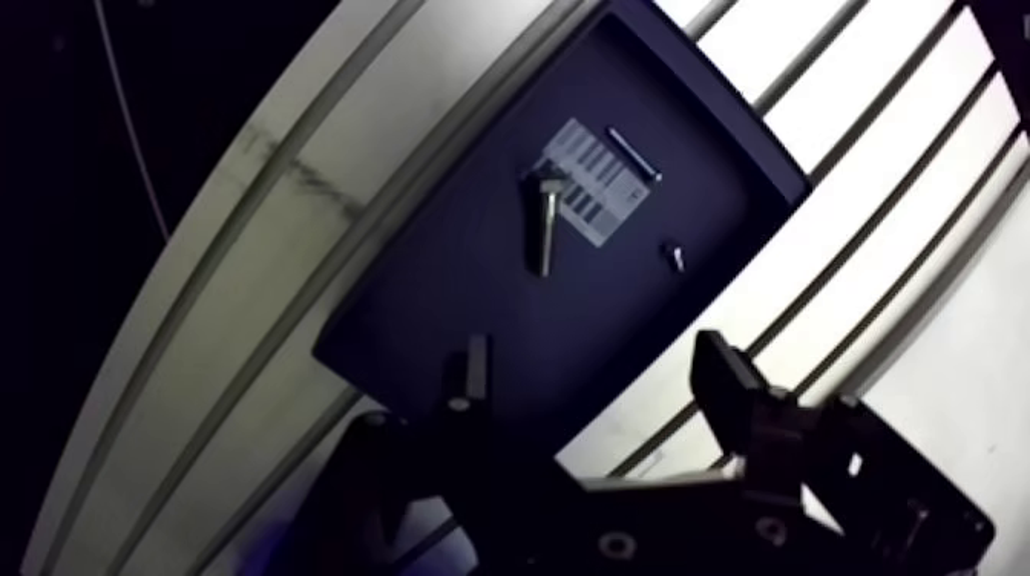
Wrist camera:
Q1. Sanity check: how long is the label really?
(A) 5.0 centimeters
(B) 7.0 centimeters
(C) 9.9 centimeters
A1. (A)

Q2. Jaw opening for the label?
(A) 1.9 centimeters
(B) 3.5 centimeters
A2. (B)

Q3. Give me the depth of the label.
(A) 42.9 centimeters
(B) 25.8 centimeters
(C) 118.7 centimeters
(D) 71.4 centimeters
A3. (B)

